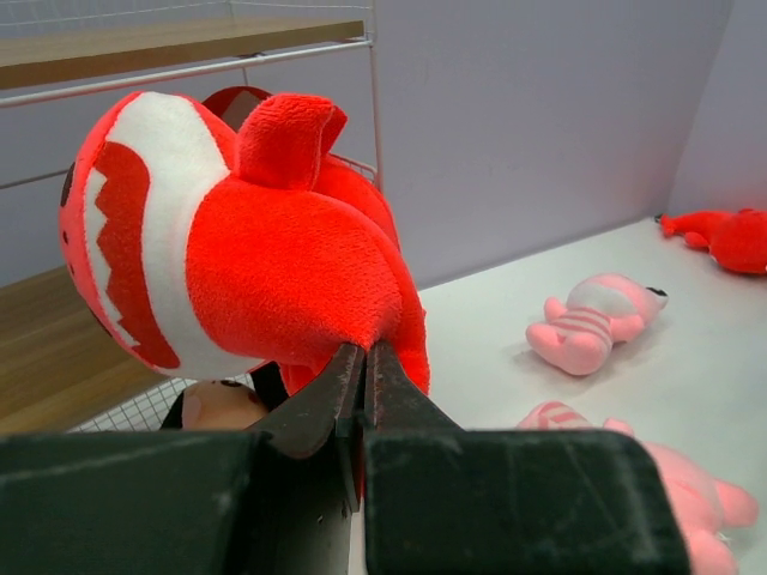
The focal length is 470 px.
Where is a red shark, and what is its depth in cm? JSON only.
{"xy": [276, 240], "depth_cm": 15.0}
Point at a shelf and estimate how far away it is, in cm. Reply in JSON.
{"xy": [180, 41], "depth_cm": 23.2}
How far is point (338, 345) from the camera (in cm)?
13.7
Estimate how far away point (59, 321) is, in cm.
32.4
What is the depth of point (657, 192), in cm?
89.5
